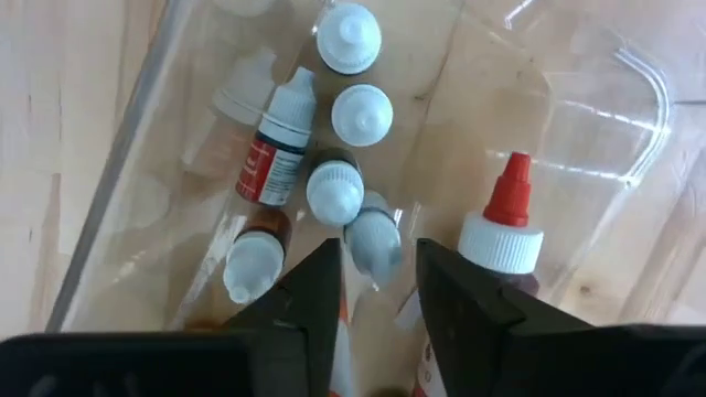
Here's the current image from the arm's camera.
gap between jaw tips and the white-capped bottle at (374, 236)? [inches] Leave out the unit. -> 0.3
